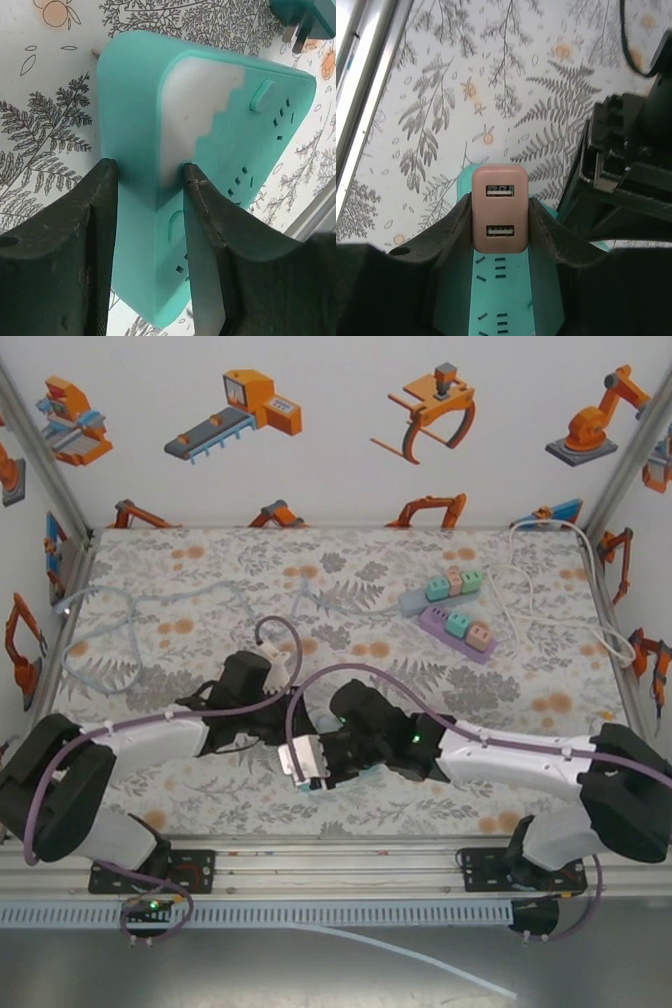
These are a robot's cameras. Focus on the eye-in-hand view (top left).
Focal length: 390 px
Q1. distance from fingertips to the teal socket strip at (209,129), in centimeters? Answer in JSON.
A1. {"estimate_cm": 2.8}

